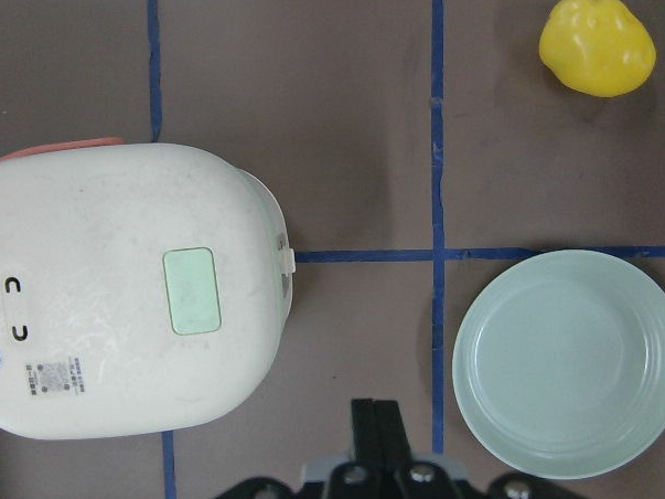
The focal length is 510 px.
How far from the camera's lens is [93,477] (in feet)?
1.570

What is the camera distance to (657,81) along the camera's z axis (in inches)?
17.03

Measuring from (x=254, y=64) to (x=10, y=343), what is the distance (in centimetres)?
28.9

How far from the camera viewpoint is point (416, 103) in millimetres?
440

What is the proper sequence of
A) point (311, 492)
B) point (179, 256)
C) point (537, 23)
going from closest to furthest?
point (311, 492) → point (179, 256) → point (537, 23)

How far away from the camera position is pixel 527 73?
0.435 m

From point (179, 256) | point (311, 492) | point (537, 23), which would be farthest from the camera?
point (537, 23)

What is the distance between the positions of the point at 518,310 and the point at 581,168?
0.136 m

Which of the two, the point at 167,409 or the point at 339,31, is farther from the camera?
the point at 339,31

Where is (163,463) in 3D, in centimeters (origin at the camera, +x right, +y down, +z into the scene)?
(-15.6, 19.8, 47.6)

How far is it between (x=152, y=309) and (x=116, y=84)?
266mm

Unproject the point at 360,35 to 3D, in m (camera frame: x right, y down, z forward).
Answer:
(0.024, -0.184, 0.436)

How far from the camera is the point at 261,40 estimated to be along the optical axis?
43.9cm

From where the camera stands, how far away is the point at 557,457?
0.455 meters

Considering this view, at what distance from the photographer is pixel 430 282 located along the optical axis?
45.5 cm

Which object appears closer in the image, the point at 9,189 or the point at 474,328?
the point at 9,189

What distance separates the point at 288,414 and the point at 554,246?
28.3 cm

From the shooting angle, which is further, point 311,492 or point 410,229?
point 410,229

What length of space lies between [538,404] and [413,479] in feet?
1.284

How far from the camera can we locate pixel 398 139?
0.444m

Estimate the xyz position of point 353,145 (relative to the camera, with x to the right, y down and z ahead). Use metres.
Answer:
(0.018, -0.091, 0.445)

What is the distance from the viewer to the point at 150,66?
44.3cm

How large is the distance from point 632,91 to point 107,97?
0.442 meters
